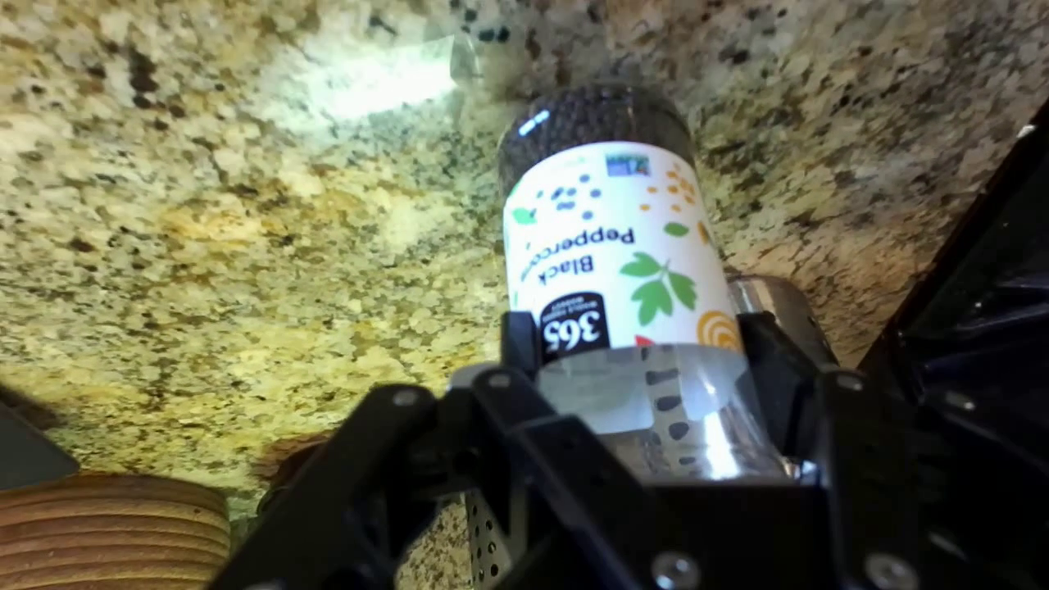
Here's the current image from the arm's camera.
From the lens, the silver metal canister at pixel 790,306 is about 0.34 meters away.
